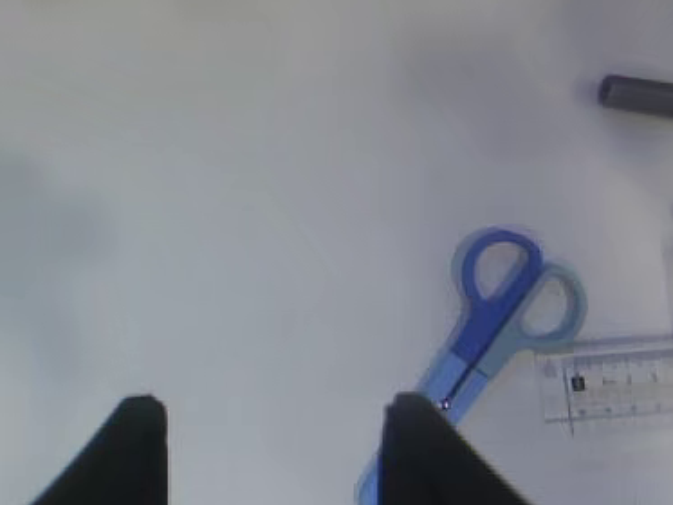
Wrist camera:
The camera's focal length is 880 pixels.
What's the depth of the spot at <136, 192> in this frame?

34.3 cm

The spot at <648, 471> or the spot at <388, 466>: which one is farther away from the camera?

The spot at <648, 471>

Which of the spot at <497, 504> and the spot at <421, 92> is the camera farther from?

The spot at <421, 92>

